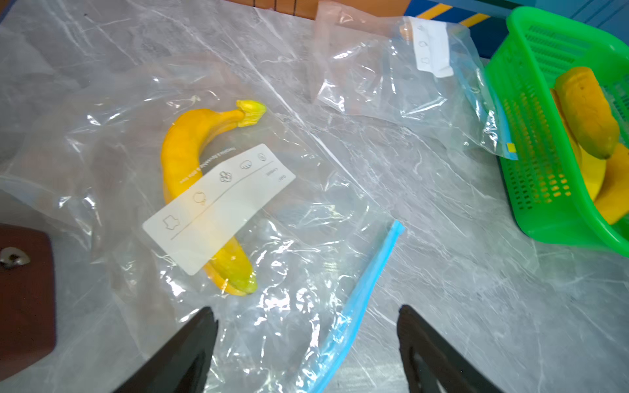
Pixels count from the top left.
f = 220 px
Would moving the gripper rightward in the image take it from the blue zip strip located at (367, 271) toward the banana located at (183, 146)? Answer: no
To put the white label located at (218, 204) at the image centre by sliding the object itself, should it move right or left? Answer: right
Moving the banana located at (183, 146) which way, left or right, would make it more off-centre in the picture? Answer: left
